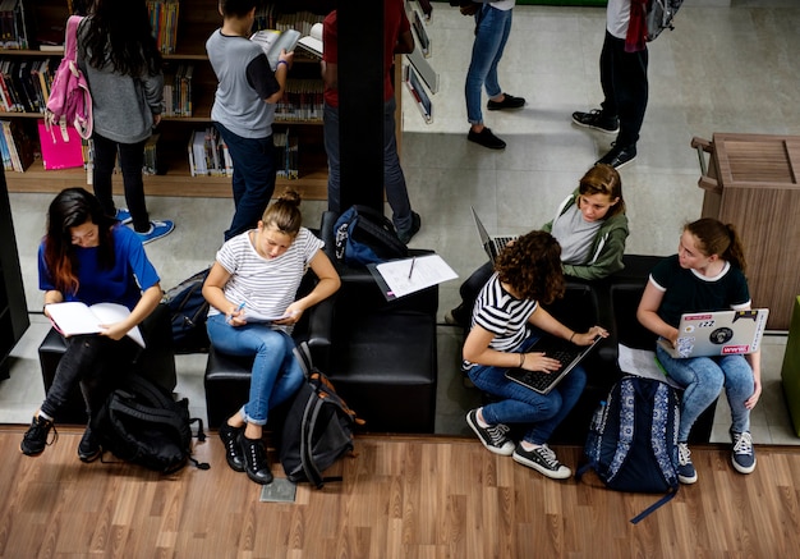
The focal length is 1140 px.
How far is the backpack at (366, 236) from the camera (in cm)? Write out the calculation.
Opposite edges: (334, 247), (407, 247)
Physical size ≈ 34.2 cm
Size in pixels = 407 - 334 = 73 px
Distance from the camera = focal length * physical size / size in pixels = 1140 * 34.2 / 73 = 534.1 cm
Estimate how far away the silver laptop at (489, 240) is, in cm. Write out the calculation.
Opposite edges: (472, 208), (510, 242)
Physical size ≈ 23.3 cm
Size in pixels = sqrt((510 - 472)^2 + (242 - 208)^2) = 51 px
Distance from the camera = focal length * physical size / size in pixels = 1140 * 23.3 / 51 = 520.8 cm
